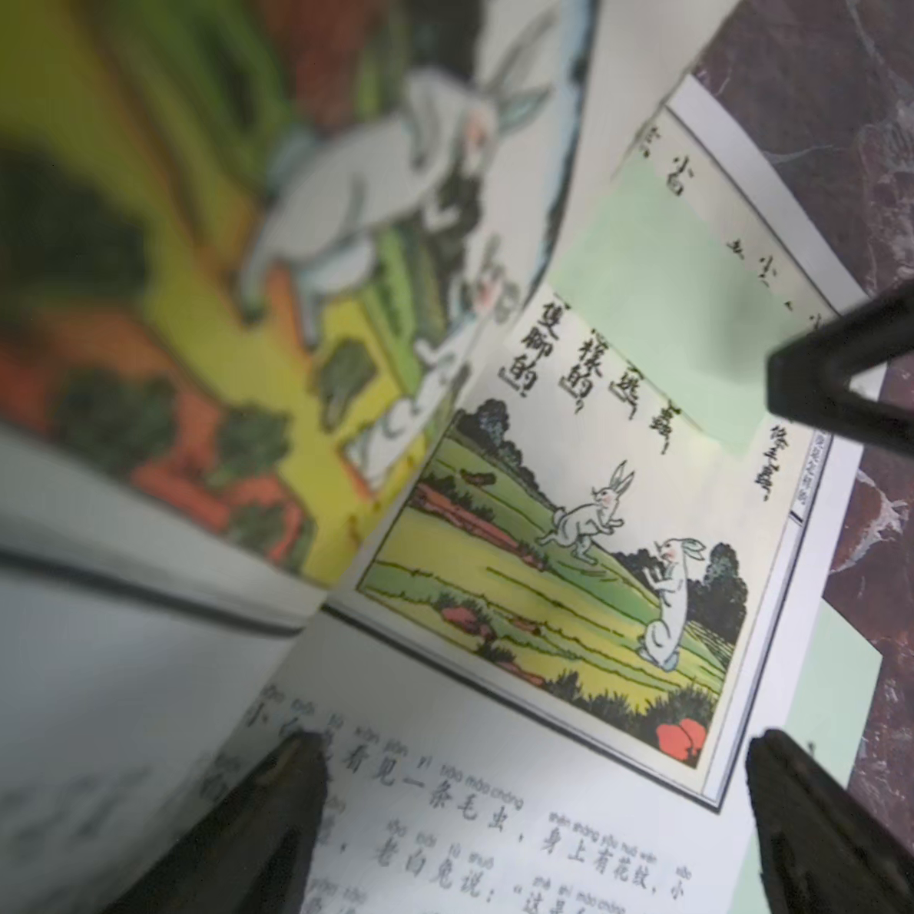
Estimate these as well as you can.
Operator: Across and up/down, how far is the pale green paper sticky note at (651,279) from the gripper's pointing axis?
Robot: 3.3 cm right, 6.4 cm up
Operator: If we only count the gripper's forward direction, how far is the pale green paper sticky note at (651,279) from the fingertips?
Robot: 9.1 cm
